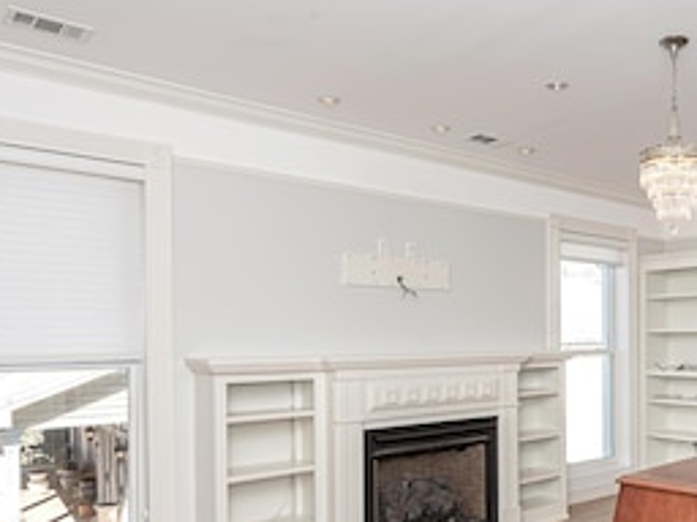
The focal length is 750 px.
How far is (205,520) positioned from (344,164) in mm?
2256

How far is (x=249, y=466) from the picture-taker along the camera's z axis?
4452mm

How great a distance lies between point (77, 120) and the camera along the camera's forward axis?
13.9ft

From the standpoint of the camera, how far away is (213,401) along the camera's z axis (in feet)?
13.6

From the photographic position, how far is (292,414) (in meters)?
4.40

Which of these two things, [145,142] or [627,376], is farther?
[627,376]

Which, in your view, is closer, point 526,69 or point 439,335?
point 526,69

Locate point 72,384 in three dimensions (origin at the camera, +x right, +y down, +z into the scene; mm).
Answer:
(-1309, 654, 4157)

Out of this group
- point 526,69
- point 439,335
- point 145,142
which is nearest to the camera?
point 526,69

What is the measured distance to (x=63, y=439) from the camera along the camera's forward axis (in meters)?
4.13

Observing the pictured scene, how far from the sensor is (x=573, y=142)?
486 centimetres

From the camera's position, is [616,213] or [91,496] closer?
[91,496]

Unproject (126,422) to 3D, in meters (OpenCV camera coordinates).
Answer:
(-1.10, 0.88, 4.25)

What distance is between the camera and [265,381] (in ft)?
14.7

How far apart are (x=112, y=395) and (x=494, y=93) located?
2522 millimetres

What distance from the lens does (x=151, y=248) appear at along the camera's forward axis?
4301 millimetres

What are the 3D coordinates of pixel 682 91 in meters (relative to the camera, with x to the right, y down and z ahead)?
(1.73, -0.90, 3.78)

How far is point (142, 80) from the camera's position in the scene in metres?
4.26

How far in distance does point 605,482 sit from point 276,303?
3.34 m

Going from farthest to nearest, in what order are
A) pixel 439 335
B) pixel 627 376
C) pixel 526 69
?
pixel 627 376 > pixel 439 335 > pixel 526 69

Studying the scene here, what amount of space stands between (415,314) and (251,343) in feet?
3.80

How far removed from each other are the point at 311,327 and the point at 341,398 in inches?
21.3

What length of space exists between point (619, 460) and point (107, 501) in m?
4.13
